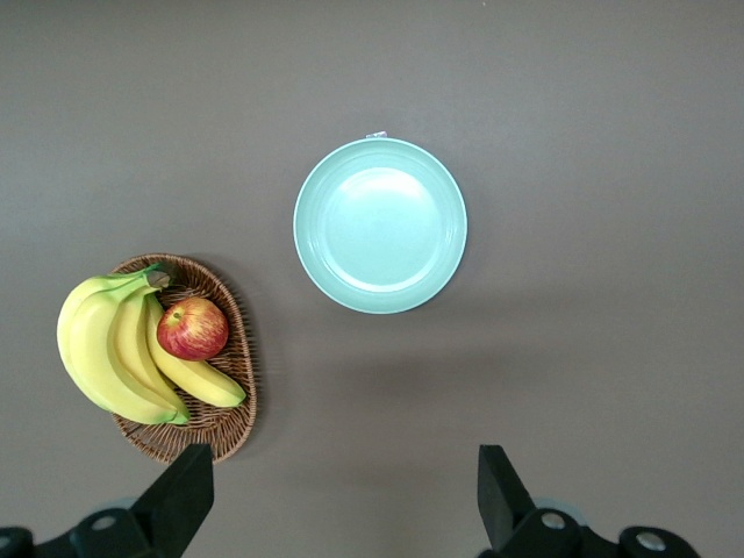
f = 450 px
[request] Someone directly behind the camera, looking where it looks, wants to face the apple at <192, 328>. Should they turn left or right?
[reply] left
[request] Which of the plate at <380, 217> or the apple at <192, 328> would need the larger backdrop to be photographed in full?
[reply] the plate
